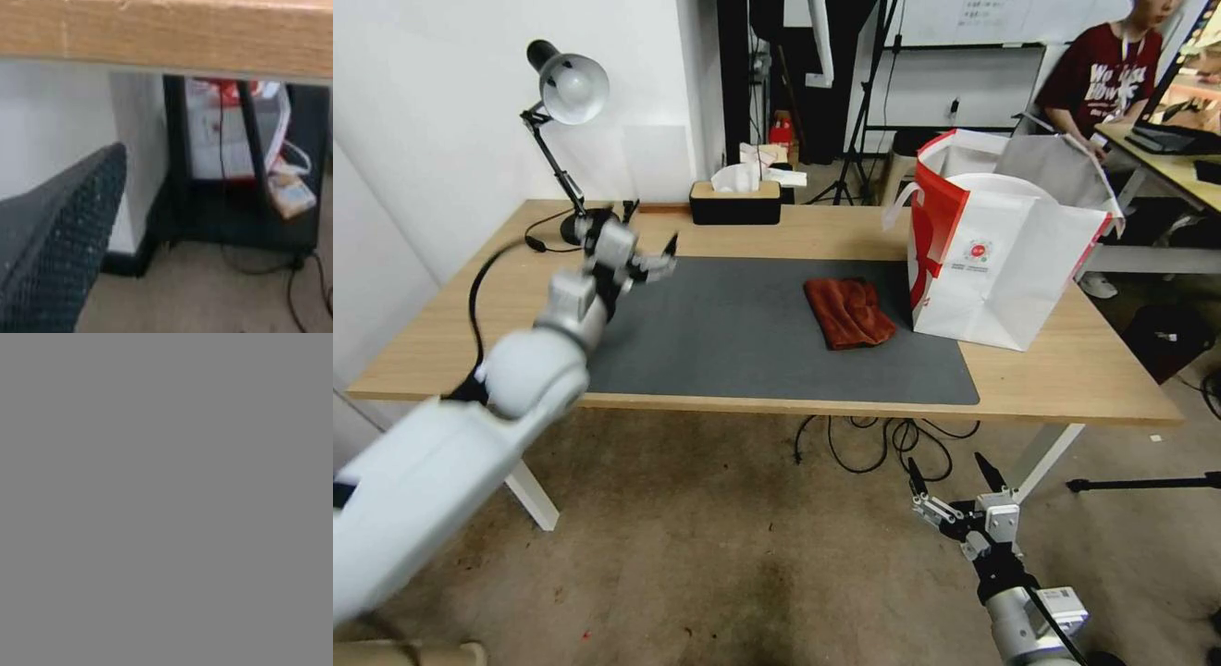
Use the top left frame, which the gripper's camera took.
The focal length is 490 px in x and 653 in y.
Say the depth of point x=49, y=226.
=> 95 mm
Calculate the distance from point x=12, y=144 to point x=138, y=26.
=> 1085 mm
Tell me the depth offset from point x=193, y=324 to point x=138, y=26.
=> -924 mm
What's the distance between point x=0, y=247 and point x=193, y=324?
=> 1066 mm
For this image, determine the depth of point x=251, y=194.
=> 1255 mm
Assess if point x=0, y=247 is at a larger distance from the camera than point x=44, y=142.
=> No
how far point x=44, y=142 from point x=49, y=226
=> 1134 mm
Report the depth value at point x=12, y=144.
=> 1230 mm
